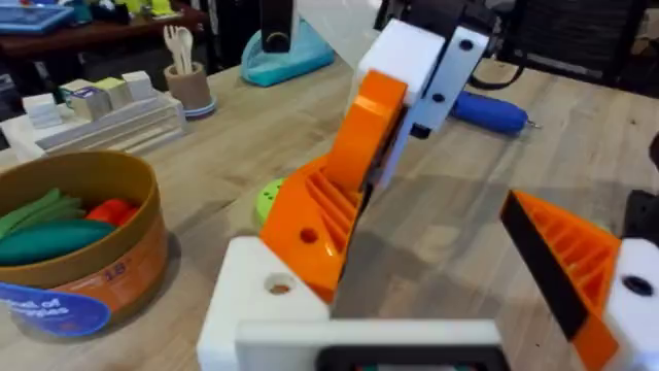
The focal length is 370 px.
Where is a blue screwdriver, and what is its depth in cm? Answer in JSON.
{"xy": [488, 112], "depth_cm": 57.4}
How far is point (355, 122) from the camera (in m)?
0.143
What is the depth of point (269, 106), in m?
0.633
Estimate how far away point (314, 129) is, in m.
0.579
